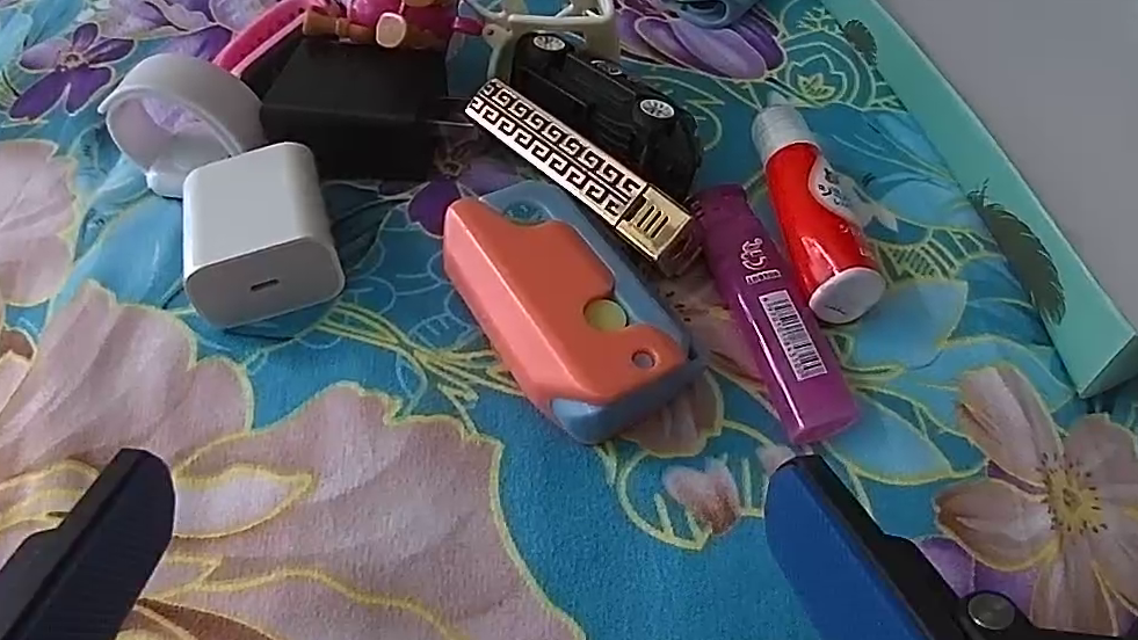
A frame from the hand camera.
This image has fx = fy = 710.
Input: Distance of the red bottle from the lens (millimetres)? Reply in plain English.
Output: The red bottle is at a depth of 173 millimetres.
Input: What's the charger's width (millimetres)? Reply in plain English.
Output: To fit around the charger, the fingers should spread 40 millimetres.
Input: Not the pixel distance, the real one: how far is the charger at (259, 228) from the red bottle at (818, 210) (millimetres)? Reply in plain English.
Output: The distance separating the charger and the red bottle is roughly 149 millimetres.
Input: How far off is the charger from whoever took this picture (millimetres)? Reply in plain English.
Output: The depth of the charger is 183 millimetres.
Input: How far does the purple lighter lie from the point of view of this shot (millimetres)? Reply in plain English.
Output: Measured from the camera, the purple lighter is 167 millimetres away.
